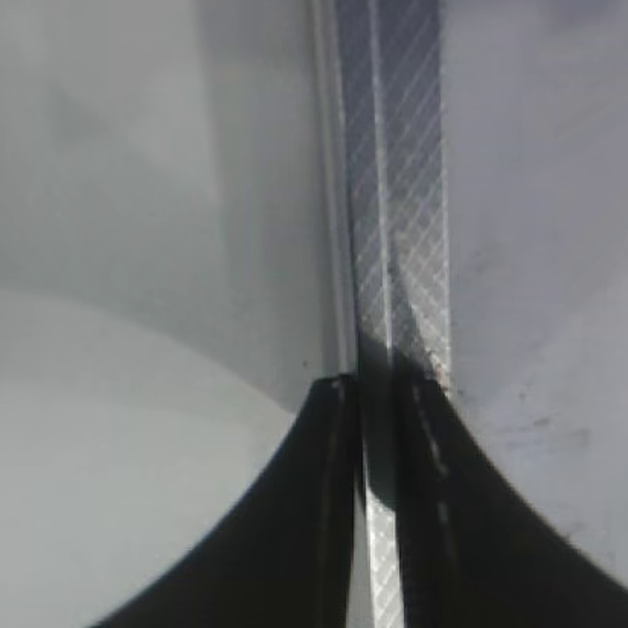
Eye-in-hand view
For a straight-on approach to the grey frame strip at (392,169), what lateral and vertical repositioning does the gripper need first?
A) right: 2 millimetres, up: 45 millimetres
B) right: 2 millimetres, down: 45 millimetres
A
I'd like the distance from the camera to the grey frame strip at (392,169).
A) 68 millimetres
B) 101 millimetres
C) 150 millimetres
B
